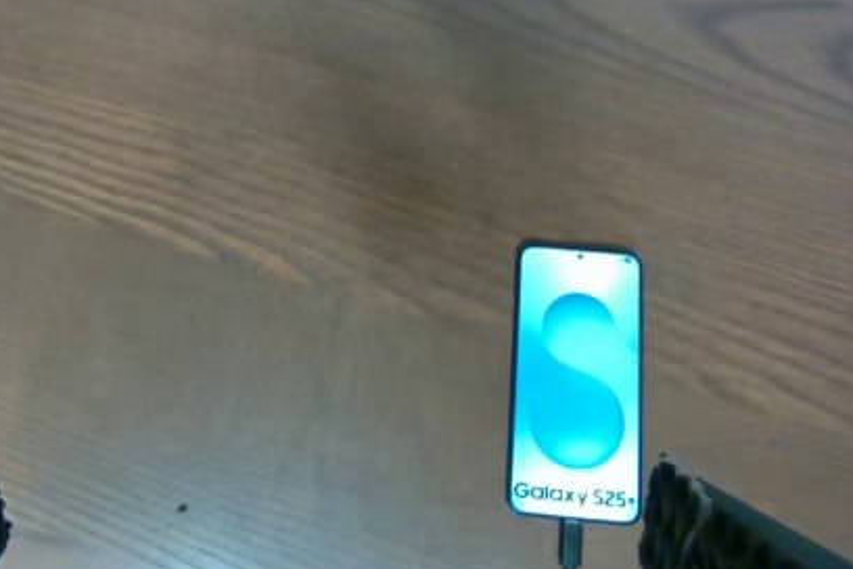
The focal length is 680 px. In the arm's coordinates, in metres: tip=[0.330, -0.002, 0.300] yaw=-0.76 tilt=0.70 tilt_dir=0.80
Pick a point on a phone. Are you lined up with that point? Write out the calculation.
Phone: at (578, 379)
Where the gripper would land if lowered straight down: (320, 458)
Offset right in the image: about 0.150 m
Offset up in the image: about 0.045 m
Image right, in the arm's axes = (cos(yaw), sin(yaw)) = (cos(-0.76), sin(-0.76)) = (0.725, -0.689)
Image up, in the arm's axes = (-sin(yaw), cos(yaw)) = (0.689, 0.725)
Move = offset right * image right + offset up * image up = 0.150 * (0.725, -0.689) + 0.045 * (0.689, 0.725) = (0.140, -0.071) m
Goal = tip + move = (0.330, -0.002) + (0.140, -0.071) = (0.470, -0.073) m
Distance to move = sqrt(0.140^2 + (-0.071)^2) = 0.157 m
Lined up (within 0.02 m)? 0.157 >= 0.02, so no
